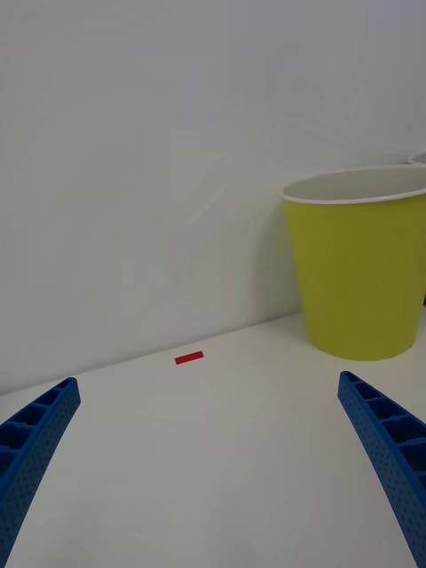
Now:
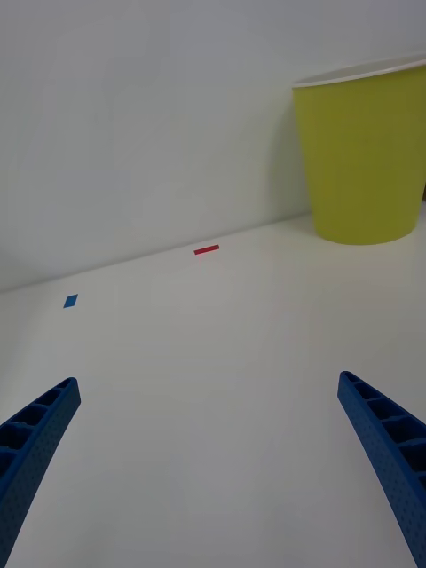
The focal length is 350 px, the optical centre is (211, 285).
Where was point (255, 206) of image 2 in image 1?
[240, 307]
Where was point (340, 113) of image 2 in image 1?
[338, 232]
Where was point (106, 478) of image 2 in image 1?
out of view
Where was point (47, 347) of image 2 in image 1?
out of view
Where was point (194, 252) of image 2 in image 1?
[175, 360]
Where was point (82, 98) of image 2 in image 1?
[52, 199]
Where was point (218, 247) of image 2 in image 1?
[202, 354]
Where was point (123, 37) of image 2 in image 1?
[101, 141]
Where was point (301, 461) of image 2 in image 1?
out of view
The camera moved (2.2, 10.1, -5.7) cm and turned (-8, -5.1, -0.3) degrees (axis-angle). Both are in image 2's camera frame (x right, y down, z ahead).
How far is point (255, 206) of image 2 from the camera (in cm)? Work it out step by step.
Match in image 1: (240, 307)
Lens distortion: small
Corrected for the turn = (240, 307) rotated by (8, 5.1, 0.3) degrees = (272, 258)
Shift in y = 258 - 206 = 52 px
Pixels from centre = 258 - 285 = -27 px
Depth = (focal length * move down - pixels from centre * move ahead) / shift = (350 * 10.1 - (-27) * (-5.7)) / 52 = (3535 - 153.9) / 52 = 3381.1 / 52 = 65.0 cm
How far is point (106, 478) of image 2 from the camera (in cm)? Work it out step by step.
Match in image 1: out of view, so can't triangulate
Estimated depth ~ 28.7 cm
